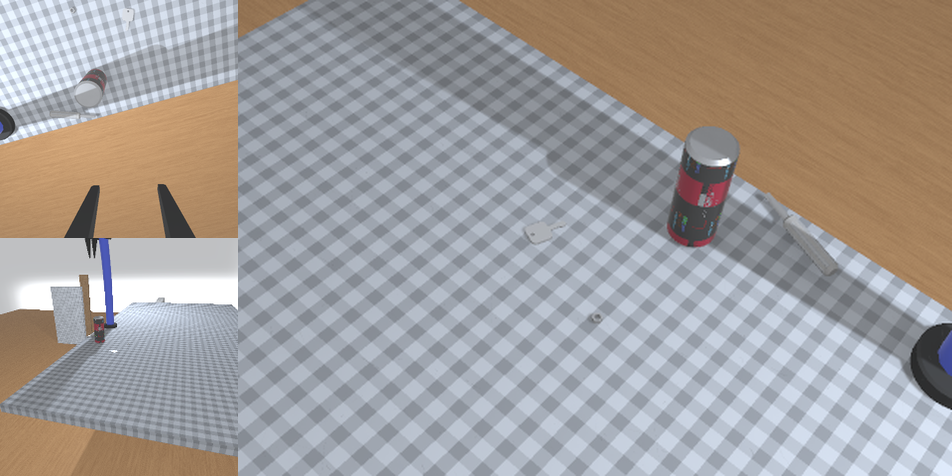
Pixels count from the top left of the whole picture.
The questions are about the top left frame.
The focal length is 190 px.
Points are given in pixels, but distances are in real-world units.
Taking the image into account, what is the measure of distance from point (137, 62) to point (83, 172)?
1382 millimetres

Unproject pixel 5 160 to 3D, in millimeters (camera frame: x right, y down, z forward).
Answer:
(-936, 346, 1595)

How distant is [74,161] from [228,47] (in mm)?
1432

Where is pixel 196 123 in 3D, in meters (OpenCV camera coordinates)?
(0.615, 0.032, 1.439)

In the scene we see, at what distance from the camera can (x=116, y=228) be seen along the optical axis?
1.95 m

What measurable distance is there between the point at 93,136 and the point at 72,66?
3.522 feet

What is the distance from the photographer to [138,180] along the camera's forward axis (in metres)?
1.68

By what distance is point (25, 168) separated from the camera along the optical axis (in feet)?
5.33

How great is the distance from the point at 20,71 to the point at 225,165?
5.683 ft

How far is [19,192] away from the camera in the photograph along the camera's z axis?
5.706ft

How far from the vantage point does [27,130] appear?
534mm

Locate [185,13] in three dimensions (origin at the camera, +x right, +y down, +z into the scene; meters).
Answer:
(0.149, -0.236, 0.409)

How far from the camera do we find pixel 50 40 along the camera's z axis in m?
0.44

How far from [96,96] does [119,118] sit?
1.08m

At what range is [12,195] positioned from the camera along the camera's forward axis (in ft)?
5.75

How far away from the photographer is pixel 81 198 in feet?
5.82

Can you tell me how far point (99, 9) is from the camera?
409mm
